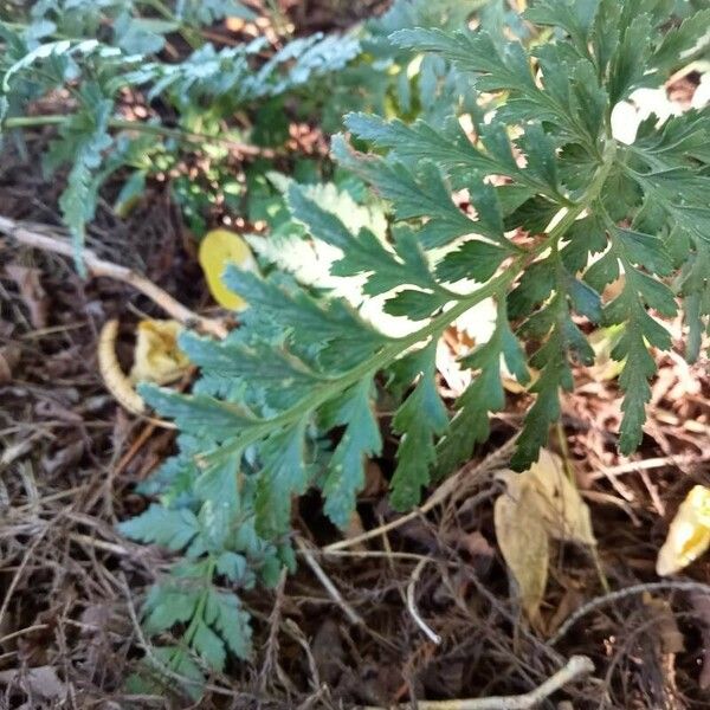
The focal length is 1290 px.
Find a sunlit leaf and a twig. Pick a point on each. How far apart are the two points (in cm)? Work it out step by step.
Sunlit leaf: pixel (219, 260), depth ≈ 70.2 cm
Twig: pixel (511, 701), depth ≈ 57.3 cm
Difference in the image plane ≈ 25.1 cm
Depth difference = 70.2 − 57.3 = 12.9 cm
Distance = √(difference in the image plane² + depth difference²) = √(25.1² + 12.9²) = 28.2 cm
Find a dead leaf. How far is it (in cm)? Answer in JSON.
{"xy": [537, 524], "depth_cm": 61.9}
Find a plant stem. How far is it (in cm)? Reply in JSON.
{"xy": [426, 331], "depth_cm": 51.3}
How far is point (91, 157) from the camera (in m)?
0.62
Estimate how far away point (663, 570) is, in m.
0.60
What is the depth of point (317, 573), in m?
0.62
